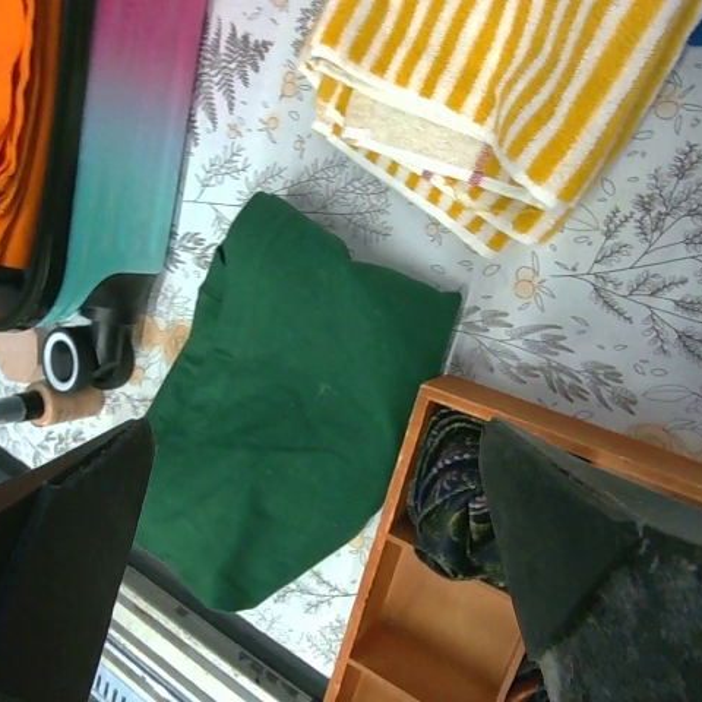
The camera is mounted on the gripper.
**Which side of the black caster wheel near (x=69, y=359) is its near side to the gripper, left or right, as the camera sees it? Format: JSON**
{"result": "right"}

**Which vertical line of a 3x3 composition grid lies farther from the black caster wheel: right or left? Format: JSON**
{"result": "right"}

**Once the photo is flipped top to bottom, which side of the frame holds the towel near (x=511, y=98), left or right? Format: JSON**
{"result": "right"}

